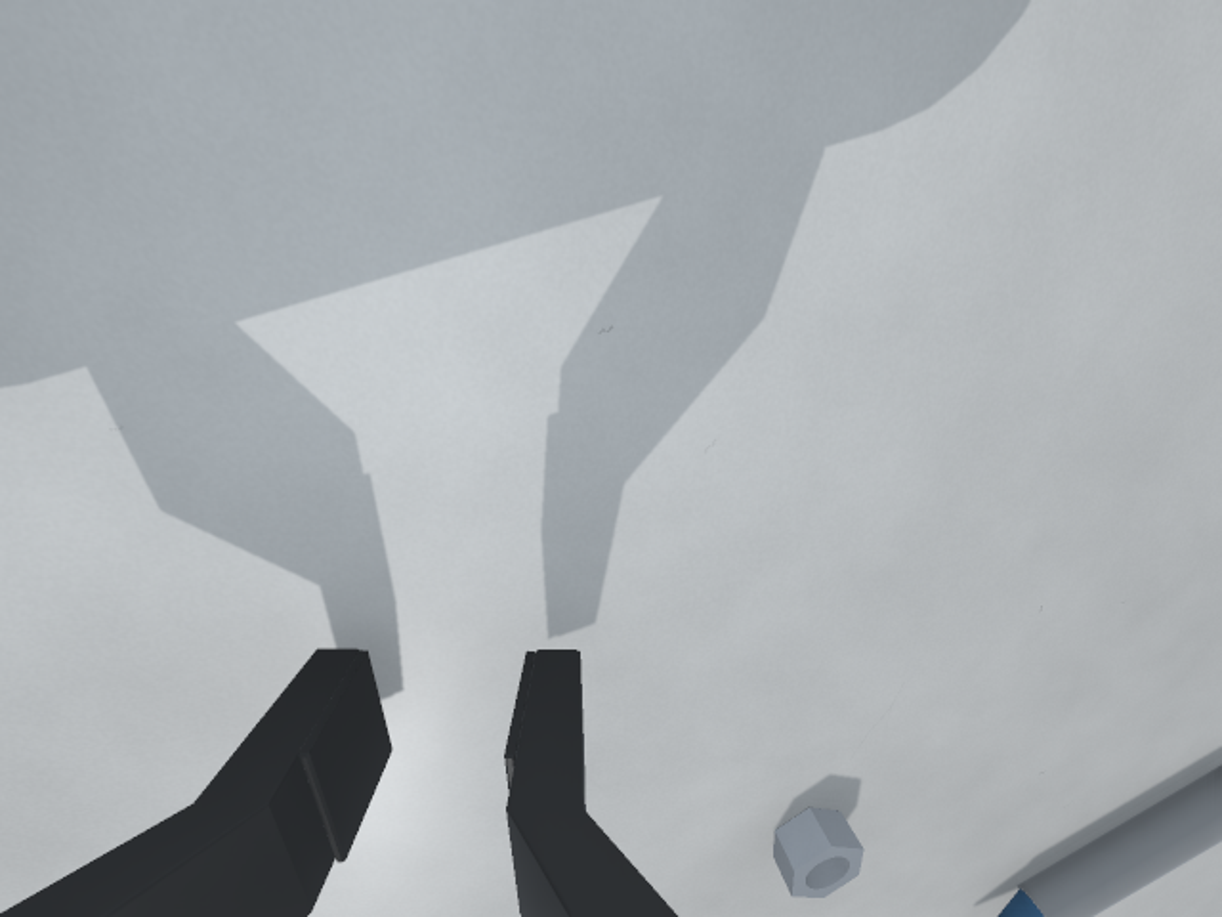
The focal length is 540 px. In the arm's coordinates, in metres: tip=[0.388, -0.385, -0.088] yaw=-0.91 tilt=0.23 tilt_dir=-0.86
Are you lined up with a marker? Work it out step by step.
Marker: pixel (1127, 854)
Spot straight below the gripper: (458, 662)
Gap right in the image ~ 0.200 m
Gap up in the image ~ -0.117 m
Image right, in the arm's axes = (cos(yaw), sin(yaw)) = (cos(-0.91), sin(-0.91)) = (0.614, -0.790)
Image up, in the arm's axes = (-sin(yaw), cos(yaw)) = (0.790, 0.614)
Move = gap right * image right + gap up * image up = 0.200 * (0.614, -0.790) + (-0.117) * (0.790, 0.614) = (0.030, -0.230) m
New position = tip + move = (0.388, -0.385) + (0.030, -0.230) = (0.418, -0.615) m
Length of the move = sqrt(0.030**2 + (-0.230)**2) = 0.232 m
Lined up (within 0.02 m)? 0.232 >= 0.02, so no
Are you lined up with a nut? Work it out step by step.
Nut: pixel (814, 845)
Spot straight below the gripper: (458, 662)
Gap right in the image ~ 0.078 m
Gap up in the image ~ -0.069 m
Image right, in the arm's axes = (cos(yaw), sin(yaw)) = (cos(-0.91), sin(-0.91)) = (0.614, -0.790)
Image up, in the arm's axes = (-sin(yaw), cos(yaw)) = (0.790, 0.614)
Move = gap right * image right + gap up * image up = 0.078 * (0.614, -0.790) + (-0.069) * (0.790, 0.614) = (-0.007, -0.104) m
New position = tip + move = (0.388, -0.385) + (-0.007, -0.104) = (0.381, -0.489) m
Length of the move = sqrt((-0.007)**2 + (-0.104)**2) = 0.104 m
Lined up (within 0.02 m)? 0.104 >= 0.02, so no
